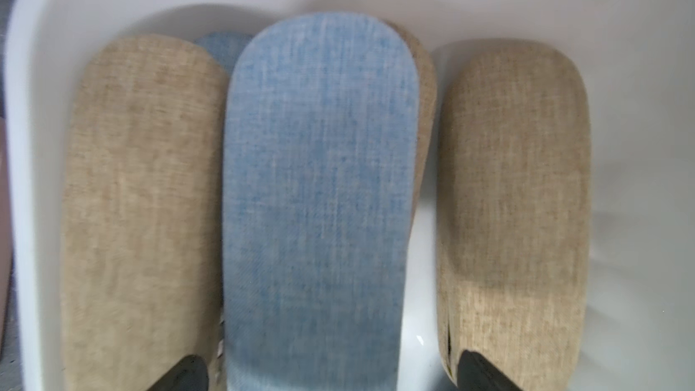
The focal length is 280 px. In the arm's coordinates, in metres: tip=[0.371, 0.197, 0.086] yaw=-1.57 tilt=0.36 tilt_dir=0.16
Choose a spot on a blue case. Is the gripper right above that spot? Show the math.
Blue case: at (316, 201)
Where the gripper would land: (334, 368)
Error right in the image: about -0.005 m
Error up in the image: about 0.054 m
Image right, in the arm's axes = (cos(yaw), sin(yaw)) = (cos(-1.57), sin(-1.57)) = (0.001, -1.000)
Image up, in the arm's axes = (-sin(yaw), cos(yaw)) = (1.000, 0.001)
Move = error right * image right + error up * image up = -0.005 * (0.001, -1.000) + 0.054 * (1.000, 0.001) = (0.054, 0.005) m
Goal = tip + move = (0.371, 0.197) + (0.054, 0.005) = (0.425, 0.202) m
Distance to move = sqrt(0.054^2 + 0.005^2) = 0.054 m
Lined up (within 0.02 m)? 0.054 >= 0.02, so no
